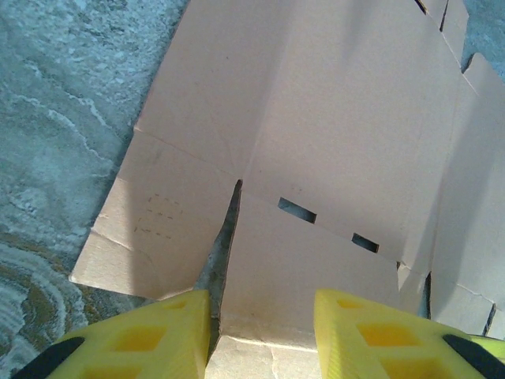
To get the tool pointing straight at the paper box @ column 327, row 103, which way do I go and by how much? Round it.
Right 3 cm, up 5 cm
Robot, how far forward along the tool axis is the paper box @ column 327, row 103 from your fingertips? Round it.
7 cm
